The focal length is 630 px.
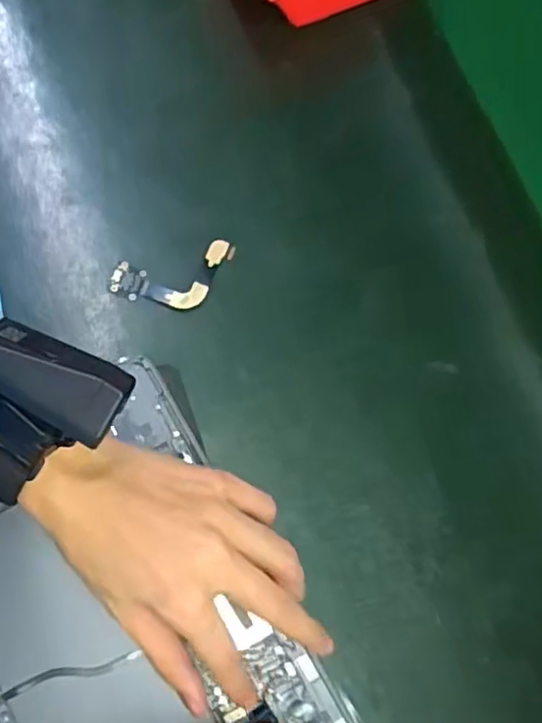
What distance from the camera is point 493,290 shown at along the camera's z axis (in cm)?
43.4

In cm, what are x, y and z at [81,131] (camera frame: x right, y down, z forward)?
(-12.5, -14.7, 39.1)

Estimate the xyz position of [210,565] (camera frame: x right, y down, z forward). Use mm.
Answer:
(-31, 94, 283)

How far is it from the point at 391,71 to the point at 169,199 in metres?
0.173

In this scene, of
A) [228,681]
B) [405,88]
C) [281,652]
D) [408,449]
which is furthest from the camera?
[405,88]

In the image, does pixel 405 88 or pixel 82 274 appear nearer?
pixel 82 274

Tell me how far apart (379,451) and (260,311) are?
0.360 feet

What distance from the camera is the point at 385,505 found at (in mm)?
384

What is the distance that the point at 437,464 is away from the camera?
15.77 inches

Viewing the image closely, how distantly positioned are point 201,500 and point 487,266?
0.244 m

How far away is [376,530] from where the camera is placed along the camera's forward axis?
37.6 cm

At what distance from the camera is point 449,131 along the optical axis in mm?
451

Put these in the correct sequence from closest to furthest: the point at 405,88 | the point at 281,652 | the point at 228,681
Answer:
the point at 228,681 → the point at 281,652 → the point at 405,88

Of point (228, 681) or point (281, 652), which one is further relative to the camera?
point (281, 652)

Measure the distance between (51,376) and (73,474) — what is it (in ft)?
0.202

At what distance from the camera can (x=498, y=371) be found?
424mm

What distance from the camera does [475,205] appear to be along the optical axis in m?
0.444

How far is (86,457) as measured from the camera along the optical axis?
29.3 cm

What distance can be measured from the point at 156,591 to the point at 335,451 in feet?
0.513

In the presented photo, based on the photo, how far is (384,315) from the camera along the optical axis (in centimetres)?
42.0

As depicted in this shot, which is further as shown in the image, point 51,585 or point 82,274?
point 82,274

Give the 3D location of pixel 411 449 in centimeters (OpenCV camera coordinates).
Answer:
(7.4, 5.4, 40.0)

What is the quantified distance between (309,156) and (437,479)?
21.4 cm
